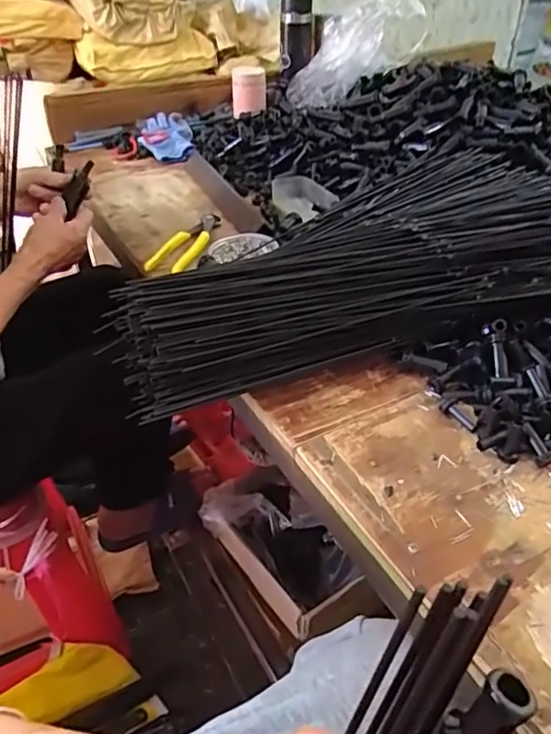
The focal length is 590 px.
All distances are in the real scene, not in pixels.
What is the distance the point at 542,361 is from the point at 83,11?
2.049 metres

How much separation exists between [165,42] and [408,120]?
4.907 ft

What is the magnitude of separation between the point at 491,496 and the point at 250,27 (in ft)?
6.959

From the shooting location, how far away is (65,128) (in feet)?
3.736

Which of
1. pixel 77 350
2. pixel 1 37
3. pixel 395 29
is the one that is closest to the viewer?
pixel 77 350

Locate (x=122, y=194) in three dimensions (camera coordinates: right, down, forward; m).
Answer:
(-0.242, -0.274, 0.941)

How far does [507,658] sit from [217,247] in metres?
0.603

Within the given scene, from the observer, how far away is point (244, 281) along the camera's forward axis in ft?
1.870

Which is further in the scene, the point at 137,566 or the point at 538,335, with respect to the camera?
the point at 137,566

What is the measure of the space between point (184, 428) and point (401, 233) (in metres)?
0.756

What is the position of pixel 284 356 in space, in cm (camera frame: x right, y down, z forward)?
(0.8, -1.0, 55.6)

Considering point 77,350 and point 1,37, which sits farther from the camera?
point 1,37

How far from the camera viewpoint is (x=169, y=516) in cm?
109.3

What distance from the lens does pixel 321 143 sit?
0.928 m

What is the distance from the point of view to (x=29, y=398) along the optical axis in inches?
31.36

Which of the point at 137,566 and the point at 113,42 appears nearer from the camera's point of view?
the point at 137,566

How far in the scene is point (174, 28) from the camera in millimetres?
2020

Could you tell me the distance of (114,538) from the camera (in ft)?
3.590

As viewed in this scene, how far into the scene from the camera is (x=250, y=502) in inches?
43.61

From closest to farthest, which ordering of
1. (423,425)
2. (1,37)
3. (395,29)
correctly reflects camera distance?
(423,425) < (395,29) < (1,37)

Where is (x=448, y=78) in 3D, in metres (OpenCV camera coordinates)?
(0.272, -0.453, 0.923)

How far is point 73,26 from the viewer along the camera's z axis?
203.1 cm

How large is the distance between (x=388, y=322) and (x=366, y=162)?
0.396 metres
